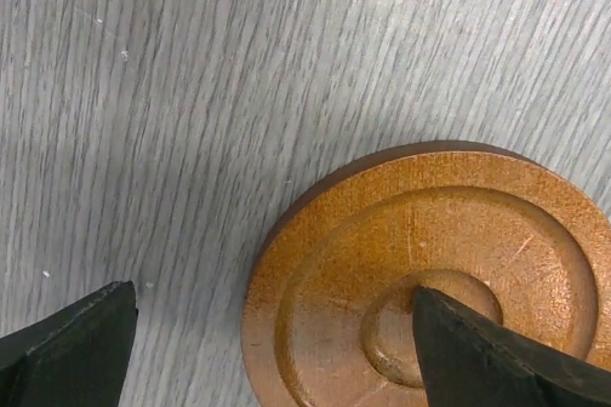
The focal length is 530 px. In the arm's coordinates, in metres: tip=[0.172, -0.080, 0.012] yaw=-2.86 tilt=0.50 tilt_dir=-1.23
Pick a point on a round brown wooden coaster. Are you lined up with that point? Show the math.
Round brown wooden coaster: at (444, 215)
Spot straight below the gripper: (273, 296)
Offset right in the image ≈ 0.045 m
Offset up in the image ≈ 0.026 m
Image right, in the arm's axes = (cos(yaw), sin(yaw)) = (cos(-2.86), sin(-2.86)) = (-0.961, -0.278)
Image up, in the arm's axes = (-sin(yaw), cos(yaw)) = (0.278, -0.961)
Move = offset right · image right + offset up · image up = 0.045 · (-0.961, -0.278) + 0.026 · (0.278, -0.961) = (-0.036, -0.037) m
New position = tip + move = (0.172, -0.080) + (-0.036, -0.037) = (0.136, -0.117) m
Distance to move = √((-0.036)² + (-0.037)²) = 0.052 m
Lined up (within 0.02 m)? 0.052 ≥ 0.02, so no
